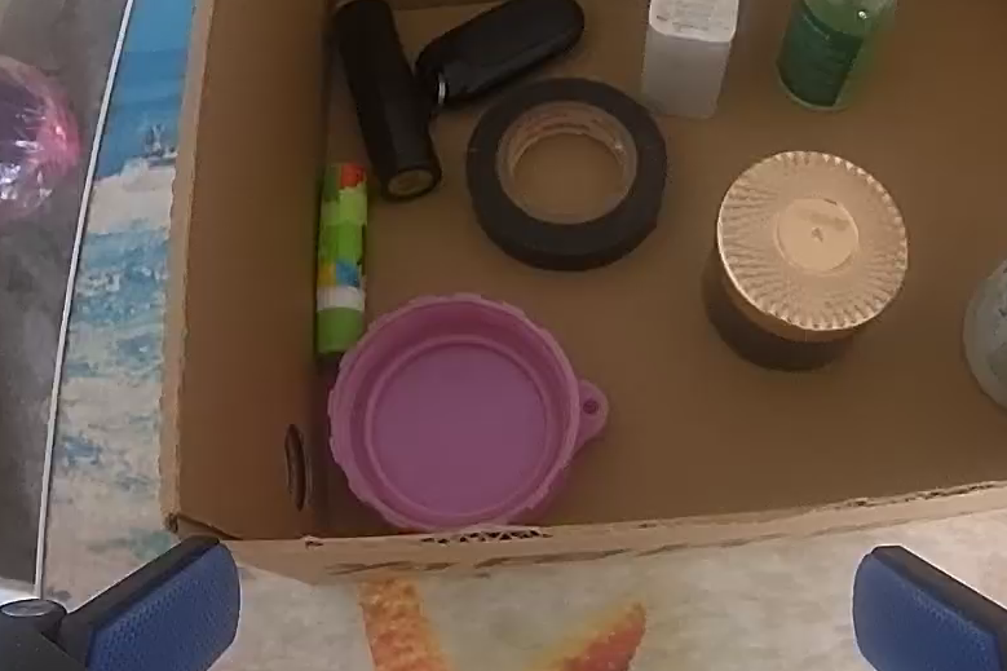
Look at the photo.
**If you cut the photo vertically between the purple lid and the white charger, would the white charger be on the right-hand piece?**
yes

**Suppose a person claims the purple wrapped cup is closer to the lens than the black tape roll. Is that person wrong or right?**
wrong

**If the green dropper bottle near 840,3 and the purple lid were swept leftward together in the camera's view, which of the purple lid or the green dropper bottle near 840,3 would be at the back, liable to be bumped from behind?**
the green dropper bottle

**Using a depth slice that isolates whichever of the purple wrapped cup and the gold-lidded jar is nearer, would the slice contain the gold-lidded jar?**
yes

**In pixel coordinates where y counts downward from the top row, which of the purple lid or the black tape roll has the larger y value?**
the purple lid

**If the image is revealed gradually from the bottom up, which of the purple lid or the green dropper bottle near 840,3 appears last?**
the green dropper bottle

